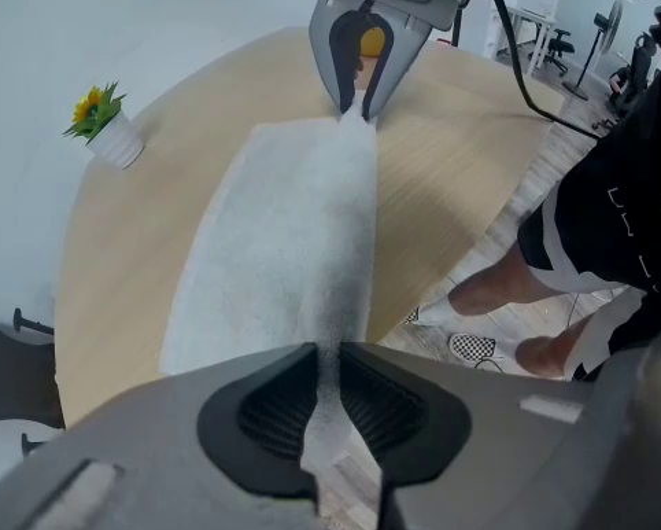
distant one of the surface at (446,367), the cloth near (280,240):
The cloth near (280,240)
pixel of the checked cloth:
No checked cloth in this image
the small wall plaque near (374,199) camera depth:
Not in frame
line length the surface at (235,341) to the surface at (136,228):
0.228m
